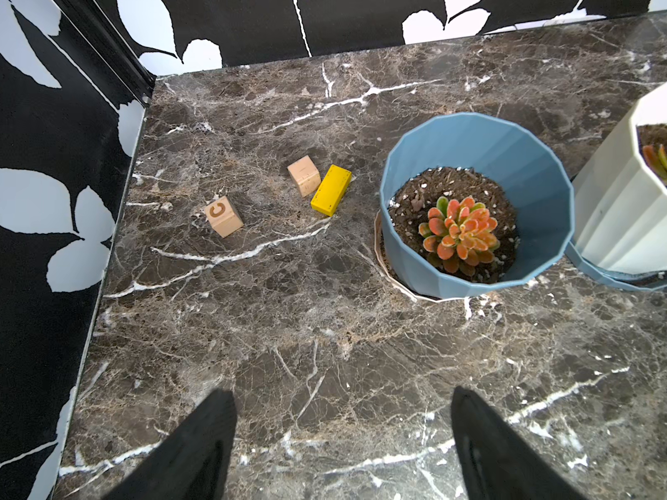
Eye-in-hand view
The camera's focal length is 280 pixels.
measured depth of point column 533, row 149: 21.3 cm
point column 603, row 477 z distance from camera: 23.6 cm
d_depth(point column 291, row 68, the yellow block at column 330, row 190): 9.9 cm
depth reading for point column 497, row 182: 26.1 cm
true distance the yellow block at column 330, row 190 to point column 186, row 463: 30.2 cm
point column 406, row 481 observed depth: 25.2 cm
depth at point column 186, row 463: 6.7 cm
